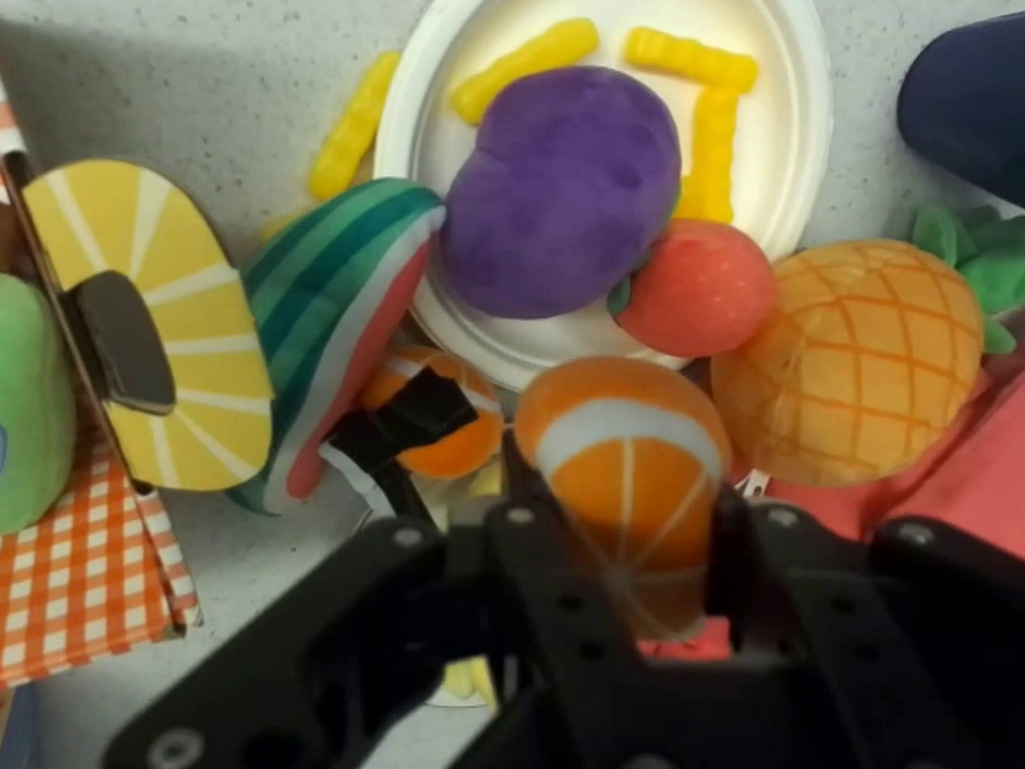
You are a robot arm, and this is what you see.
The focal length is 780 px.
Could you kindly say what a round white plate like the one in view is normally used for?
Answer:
It is normally used for holding or serving food.
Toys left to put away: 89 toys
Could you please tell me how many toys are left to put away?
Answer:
89 toys
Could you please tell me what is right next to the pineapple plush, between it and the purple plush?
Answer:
A round red plush is next to the pineapple plush.
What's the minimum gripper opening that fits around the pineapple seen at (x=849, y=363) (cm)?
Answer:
7.2 cm.
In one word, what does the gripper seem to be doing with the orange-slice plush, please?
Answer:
Grasping
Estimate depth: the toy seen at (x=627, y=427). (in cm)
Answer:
14.5 cm.
